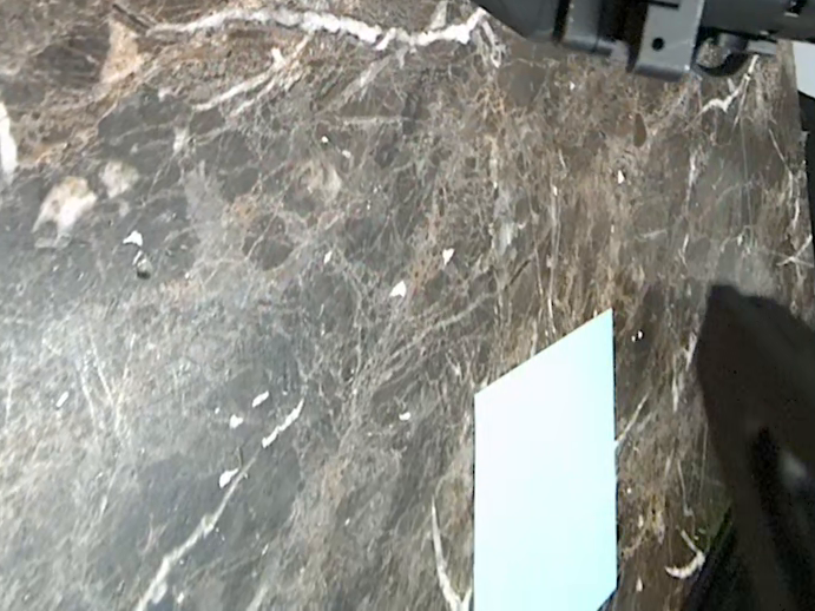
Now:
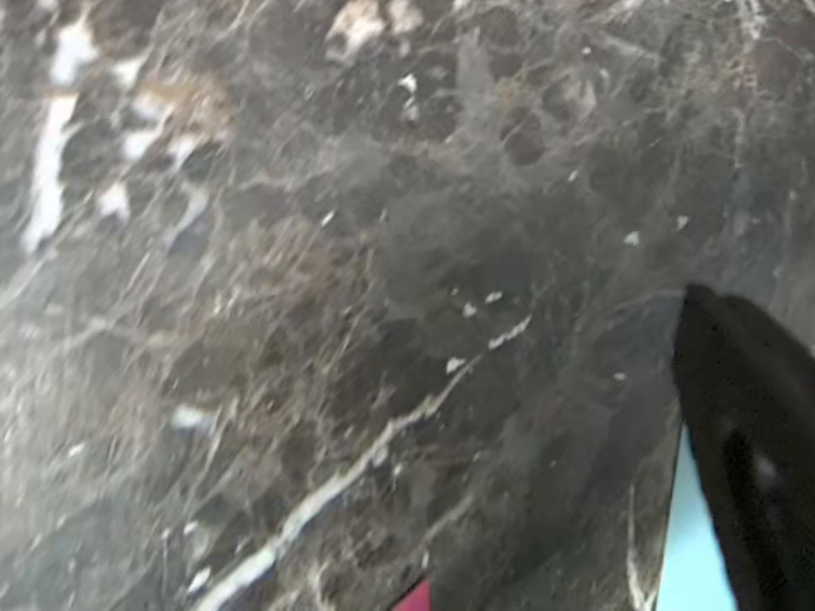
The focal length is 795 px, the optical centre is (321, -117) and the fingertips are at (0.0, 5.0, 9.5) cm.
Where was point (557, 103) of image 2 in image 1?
[300, 198]
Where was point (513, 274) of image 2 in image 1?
[278, 370]
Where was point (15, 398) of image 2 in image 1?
out of view
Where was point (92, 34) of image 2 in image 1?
out of view
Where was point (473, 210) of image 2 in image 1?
[225, 329]
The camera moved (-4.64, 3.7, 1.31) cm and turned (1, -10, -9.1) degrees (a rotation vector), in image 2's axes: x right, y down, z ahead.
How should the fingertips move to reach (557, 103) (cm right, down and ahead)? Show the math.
In image 1: (300, 198)
Lens distortion: small
Corrected for the turn = (300, 198) rotated by (-1, 10, 9.1) degrees = (388, 220)
Parallax in x = 388 − 557 = -169 px
Pixels from centre = 388 − 321 = 67 px
Depth = (focal length × move right − pixels from centre × move ahead) ÷ parallax = (795 × (-4.64) − 67 × 1.31) ÷ (-169) = (-3688.8 − 87.77) ÷ (-169) = -3776.57 ÷ (-169) = 22.3 cm
Right of the camera ≈ 6.7 cm
Down from the camera ≈ 5.8 cm
Offset = (right, down, depth) − fingertips = (6.7, 5.8, 22.3) − (0.0, 5.0, 9.5) = (6.7, 0.8, 12.8) cm
Between the fingers? no
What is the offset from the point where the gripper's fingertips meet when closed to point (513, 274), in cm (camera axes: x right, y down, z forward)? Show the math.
In image 1: (278, 370)
Lens distortion: small
Corrected for the turn = (278, 370) rotated by (-1, 10, 9.1) degrees = (338, 386)
Parallax in x = 338 − 513 = -175 px
Pixels from centre = 338 − 321 = 17 px
Depth = (focal length × move right − pixels from centre × move ahead) ÷ parallax = (795 × (-4.64) − 17 × 1.31) ÷ (-175) = (-3688.8 − 22.27) ÷ (-175) = -3711.07 ÷ (-175) = 21.2 cm
Right of the camera ≈ 5.1 cm
Down from the camera ≈ 9.8 cm
Offset = (right, down, depth) − fingertips = (5.1, 9.8, 21.2) − (0.0, 5.0, 9.5) = (5.1, 4.8, 11.7) cm
Between the fingers? no
